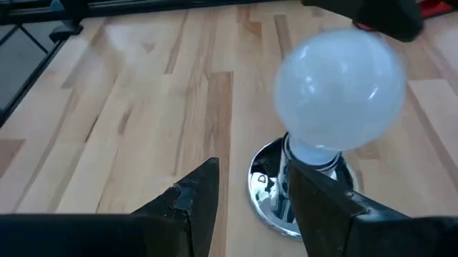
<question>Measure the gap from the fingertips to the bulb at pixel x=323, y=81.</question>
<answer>2.1 in</answer>
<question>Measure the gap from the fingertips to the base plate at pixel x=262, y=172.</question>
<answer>4.8 in</answer>
